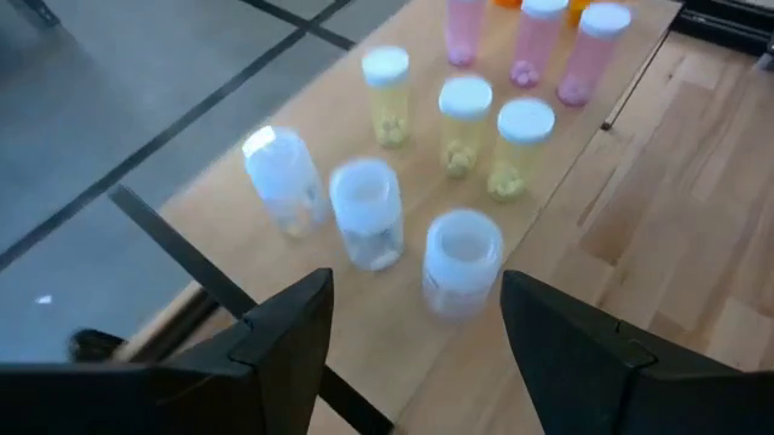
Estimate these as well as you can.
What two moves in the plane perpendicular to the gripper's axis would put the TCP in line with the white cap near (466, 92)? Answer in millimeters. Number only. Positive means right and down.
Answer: [30, -49]
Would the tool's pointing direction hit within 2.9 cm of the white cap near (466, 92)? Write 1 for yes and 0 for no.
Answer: 0
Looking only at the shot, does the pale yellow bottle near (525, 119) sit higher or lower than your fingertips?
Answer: higher
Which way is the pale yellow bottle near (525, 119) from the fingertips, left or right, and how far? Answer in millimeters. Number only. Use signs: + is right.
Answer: 57
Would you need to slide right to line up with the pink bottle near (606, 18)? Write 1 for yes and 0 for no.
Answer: 1
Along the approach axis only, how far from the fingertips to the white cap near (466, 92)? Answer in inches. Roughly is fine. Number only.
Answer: 5
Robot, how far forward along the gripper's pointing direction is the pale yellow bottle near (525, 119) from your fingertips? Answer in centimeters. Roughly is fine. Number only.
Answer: 10
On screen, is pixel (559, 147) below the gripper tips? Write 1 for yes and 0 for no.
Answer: 0
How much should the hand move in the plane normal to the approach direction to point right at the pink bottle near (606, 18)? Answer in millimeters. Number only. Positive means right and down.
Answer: [120, -91]
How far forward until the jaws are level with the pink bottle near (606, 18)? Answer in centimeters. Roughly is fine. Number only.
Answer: 17
